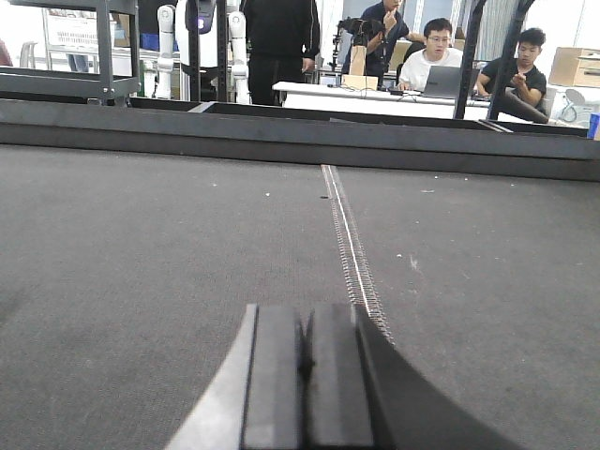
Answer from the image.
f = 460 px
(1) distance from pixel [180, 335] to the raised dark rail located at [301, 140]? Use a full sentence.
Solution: distance from pixel [180, 335] to the raised dark rail located at [301, 140] is roughly 57.3 cm
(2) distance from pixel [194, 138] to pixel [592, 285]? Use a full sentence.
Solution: distance from pixel [194, 138] to pixel [592, 285] is roughly 70.5 cm
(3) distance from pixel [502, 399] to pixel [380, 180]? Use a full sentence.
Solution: distance from pixel [502, 399] to pixel [380, 180] is roughly 53.0 cm
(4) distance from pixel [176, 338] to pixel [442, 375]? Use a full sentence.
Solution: distance from pixel [176, 338] to pixel [442, 375] is roughly 20.5 cm
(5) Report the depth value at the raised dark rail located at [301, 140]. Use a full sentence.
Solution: The estimated depth of the raised dark rail located at [301, 140] from the camera is 88.3 cm.
